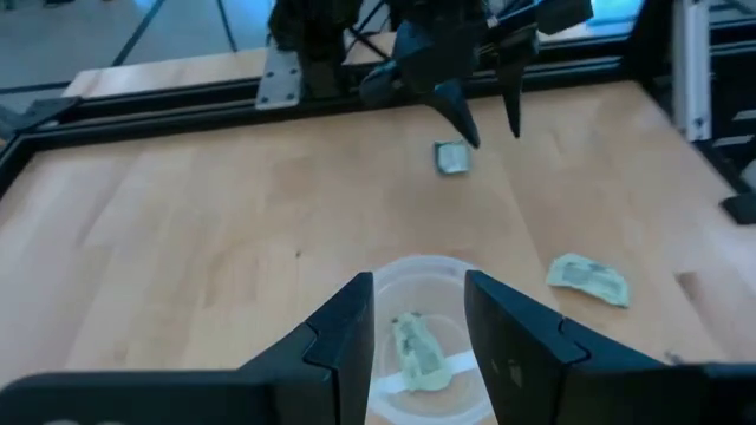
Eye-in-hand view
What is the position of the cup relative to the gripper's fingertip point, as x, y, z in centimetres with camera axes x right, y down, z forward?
1.2, 2.2, 14.7
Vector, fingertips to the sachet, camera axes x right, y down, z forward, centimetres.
1.3, 7.0, 14.6
